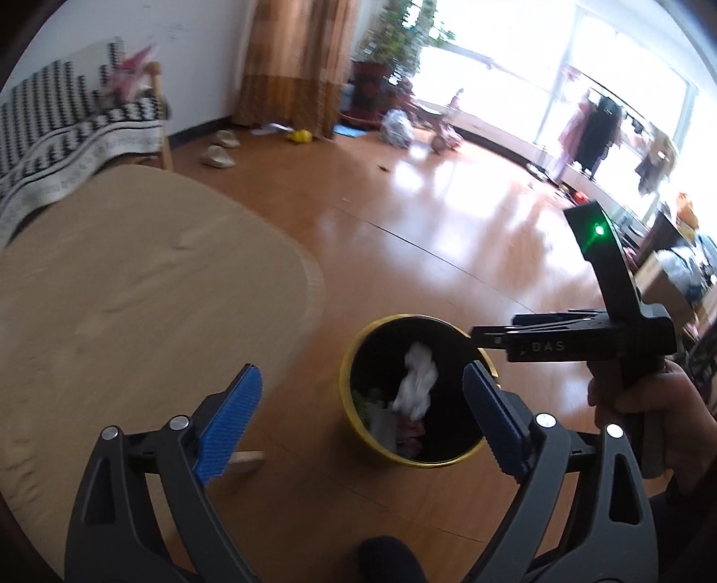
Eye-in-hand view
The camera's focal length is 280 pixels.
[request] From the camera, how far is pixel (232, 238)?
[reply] about 9 inches
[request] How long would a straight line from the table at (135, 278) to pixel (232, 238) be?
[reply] about 4 inches
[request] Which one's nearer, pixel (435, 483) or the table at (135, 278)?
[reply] the table at (135, 278)
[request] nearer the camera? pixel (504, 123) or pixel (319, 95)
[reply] pixel (319, 95)
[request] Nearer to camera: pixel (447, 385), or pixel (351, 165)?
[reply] pixel (447, 385)
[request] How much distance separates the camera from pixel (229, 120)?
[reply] about 66 inches
